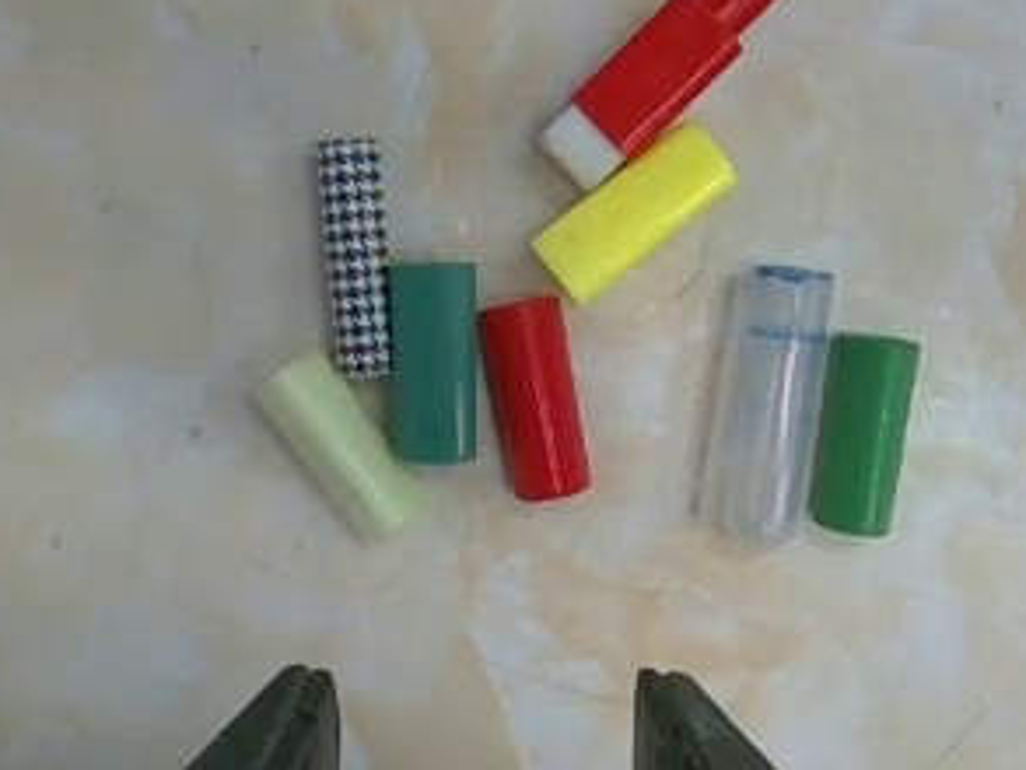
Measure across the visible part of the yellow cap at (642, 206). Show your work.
True size ≈ 3.0 cm
Edge pixels: (556, 274), (718, 147)
Apparent size = √((718 − 556)² + (274 − 147)²) = 206 px
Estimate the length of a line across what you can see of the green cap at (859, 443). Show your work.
True size ≈ 3.0 cm
Edge pixels: (845, 534), (877, 337)
Apparent size = √((877 − 845)² + (534 − 337)²) = 200 px
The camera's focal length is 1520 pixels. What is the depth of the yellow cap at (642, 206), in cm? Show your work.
Distance from the camera = focal length × true size / apparent size = 1520 × 3.0 / 206 = 22.1 cm
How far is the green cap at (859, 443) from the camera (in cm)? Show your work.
Distance from the camera = focal length × true size / apparent size = 1520 × 3.0 / 200 = 22.8 cm
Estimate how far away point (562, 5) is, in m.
0.228
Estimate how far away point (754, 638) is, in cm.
24.4
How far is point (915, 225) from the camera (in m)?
0.233
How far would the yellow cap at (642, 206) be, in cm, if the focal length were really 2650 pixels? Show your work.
Distance from the camera = focal length × true size / apparent size = 2650 × 3.0 / 206 = 38.6 cm
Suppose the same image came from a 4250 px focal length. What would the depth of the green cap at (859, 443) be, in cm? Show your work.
Distance from the camera = focal length × true size / apparent size = 4250 × 3.0 / 200 = 63.8 cm
